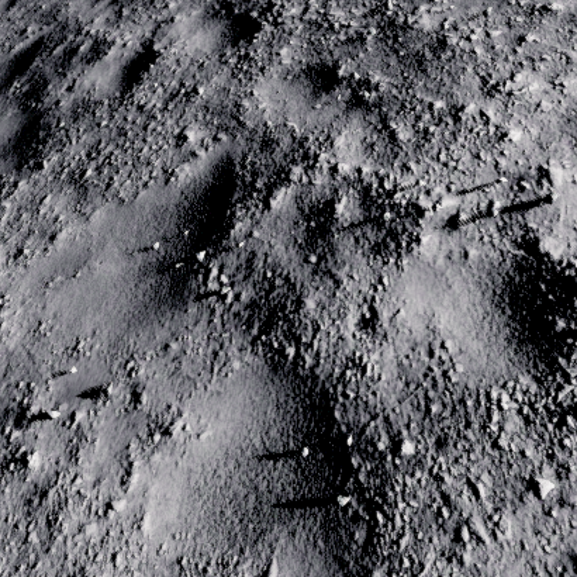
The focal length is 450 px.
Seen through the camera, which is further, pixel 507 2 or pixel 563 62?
pixel 507 2

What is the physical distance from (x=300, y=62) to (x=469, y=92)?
139cm

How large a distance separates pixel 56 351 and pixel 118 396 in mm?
582

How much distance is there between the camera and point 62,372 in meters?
2.57

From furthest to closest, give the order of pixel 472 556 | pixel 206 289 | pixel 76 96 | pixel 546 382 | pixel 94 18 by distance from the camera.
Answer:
pixel 94 18 > pixel 76 96 > pixel 206 289 > pixel 546 382 > pixel 472 556

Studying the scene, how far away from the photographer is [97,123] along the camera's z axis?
4.12 metres

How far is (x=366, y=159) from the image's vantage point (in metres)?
2.74

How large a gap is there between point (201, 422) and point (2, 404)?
125 centimetres

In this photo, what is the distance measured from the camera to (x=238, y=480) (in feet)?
6.20

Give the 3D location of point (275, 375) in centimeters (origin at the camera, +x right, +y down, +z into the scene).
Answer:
(-5, 42, 212)

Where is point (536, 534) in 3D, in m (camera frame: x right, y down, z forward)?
(0.87, 0.86, 1.42)

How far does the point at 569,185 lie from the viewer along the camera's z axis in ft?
7.18

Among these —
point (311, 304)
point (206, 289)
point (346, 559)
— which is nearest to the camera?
point (346, 559)

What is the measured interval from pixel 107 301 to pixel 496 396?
2192 mm

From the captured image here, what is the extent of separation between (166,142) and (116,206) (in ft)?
2.11

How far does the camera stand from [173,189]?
10.5 ft

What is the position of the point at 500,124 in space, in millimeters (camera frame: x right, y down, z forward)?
(1218, -924, 2561)

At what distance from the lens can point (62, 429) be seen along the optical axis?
92.3 inches

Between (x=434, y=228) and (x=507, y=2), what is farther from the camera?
(x=507, y=2)

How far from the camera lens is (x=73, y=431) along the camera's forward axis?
232 centimetres

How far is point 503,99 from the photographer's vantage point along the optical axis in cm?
267

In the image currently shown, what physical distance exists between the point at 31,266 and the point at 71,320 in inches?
27.9
